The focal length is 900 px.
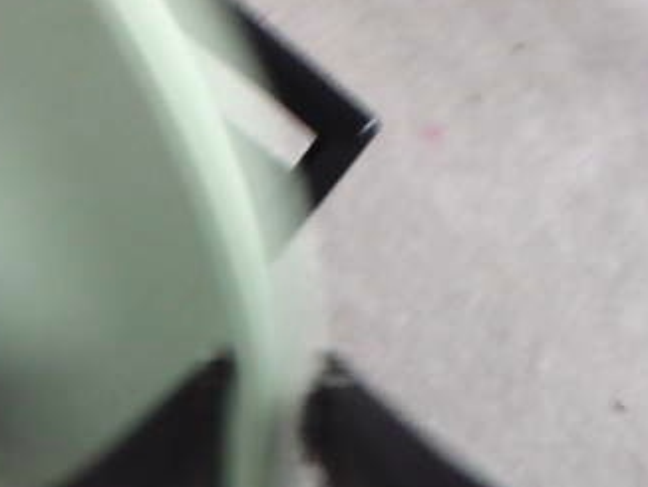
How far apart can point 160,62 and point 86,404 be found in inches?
2.62

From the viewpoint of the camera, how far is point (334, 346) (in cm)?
32.0

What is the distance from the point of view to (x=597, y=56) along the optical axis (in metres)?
0.475

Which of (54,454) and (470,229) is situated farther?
(470,229)

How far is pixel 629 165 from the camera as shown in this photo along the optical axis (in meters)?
0.440

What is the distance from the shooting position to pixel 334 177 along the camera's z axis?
28.5cm

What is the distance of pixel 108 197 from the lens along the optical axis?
0.504 ft

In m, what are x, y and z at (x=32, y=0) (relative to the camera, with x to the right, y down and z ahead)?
(-0.048, -0.040, 0.146)

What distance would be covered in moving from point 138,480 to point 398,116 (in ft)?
1.033

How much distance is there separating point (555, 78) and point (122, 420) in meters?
0.343

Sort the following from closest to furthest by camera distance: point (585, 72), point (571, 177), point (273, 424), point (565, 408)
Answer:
1. point (273, 424)
2. point (565, 408)
3. point (571, 177)
4. point (585, 72)

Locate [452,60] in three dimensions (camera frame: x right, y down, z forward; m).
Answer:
(0.060, -0.087, 0.427)

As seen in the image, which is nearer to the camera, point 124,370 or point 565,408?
point 124,370

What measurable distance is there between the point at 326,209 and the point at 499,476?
114mm

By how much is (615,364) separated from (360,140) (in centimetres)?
16.4

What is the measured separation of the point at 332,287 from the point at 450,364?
0.170 ft

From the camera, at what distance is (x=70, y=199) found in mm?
157

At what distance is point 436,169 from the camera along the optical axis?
0.386 m

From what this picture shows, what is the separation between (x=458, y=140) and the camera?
1.312 ft

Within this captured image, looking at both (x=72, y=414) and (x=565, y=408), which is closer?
(x=72, y=414)

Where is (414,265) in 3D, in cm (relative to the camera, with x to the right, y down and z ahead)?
(3.5, 0.8, 35.4)

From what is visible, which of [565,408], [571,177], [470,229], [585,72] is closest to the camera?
[565,408]

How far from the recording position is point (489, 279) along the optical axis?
0.366 meters
